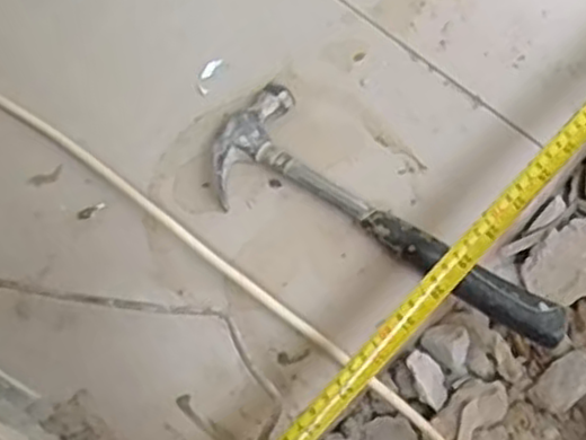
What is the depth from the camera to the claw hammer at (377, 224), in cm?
55.6
